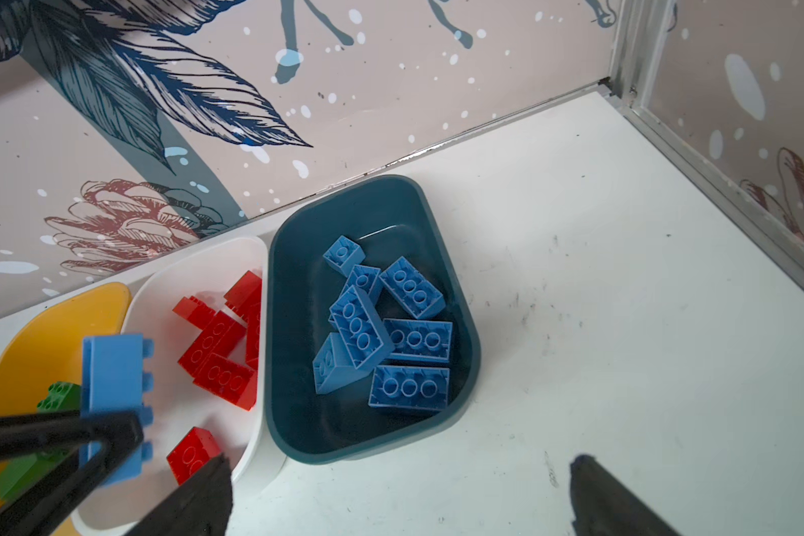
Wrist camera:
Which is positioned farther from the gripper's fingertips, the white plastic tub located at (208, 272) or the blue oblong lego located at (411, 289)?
the white plastic tub
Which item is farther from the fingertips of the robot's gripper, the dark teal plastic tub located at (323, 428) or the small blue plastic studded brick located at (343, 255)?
the small blue plastic studded brick
